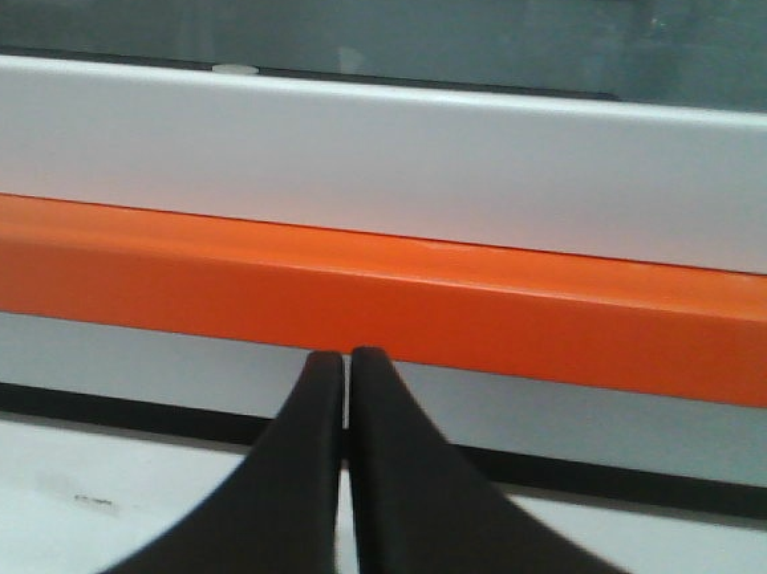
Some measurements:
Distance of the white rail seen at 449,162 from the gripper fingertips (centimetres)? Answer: 7.5 centimetres, roughly.
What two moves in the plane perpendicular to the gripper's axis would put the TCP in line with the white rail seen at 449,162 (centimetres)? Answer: It's 2.7 centimetres right and 2.8 centimetres up.
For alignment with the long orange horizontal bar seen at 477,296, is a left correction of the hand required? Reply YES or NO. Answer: NO
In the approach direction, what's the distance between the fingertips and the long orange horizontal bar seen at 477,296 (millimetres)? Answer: 40 millimetres from the fingertips.
